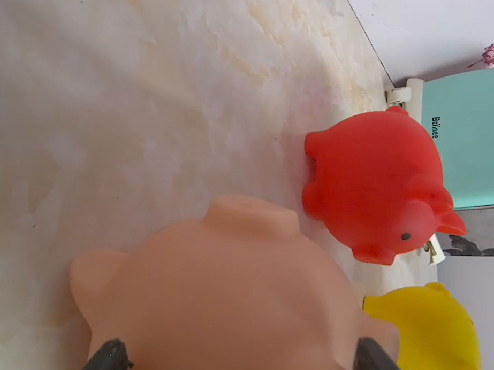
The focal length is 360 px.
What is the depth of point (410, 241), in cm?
27.1
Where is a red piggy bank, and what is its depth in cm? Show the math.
Position in the image: (374, 184)
Edge pixels: (309, 215), (441, 156)
Span in pixels = sqrt((441 - 309)^2 + (215 - 156)^2) = 145 px
Physical span ≈ 11.0 cm
Depth = focal length * physical span / span in pixels = 360 * 11.0 / 145 = 27.3 cm
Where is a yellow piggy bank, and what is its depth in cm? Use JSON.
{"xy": [434, 346], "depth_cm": 34.1}
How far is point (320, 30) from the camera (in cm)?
38.8
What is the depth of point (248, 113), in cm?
26.2
